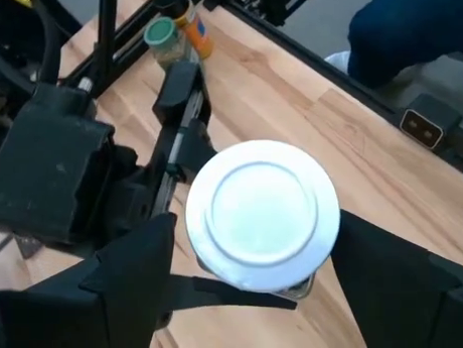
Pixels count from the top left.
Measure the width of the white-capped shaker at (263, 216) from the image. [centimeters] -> about 4 cm
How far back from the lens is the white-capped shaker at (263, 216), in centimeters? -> about 9 cm
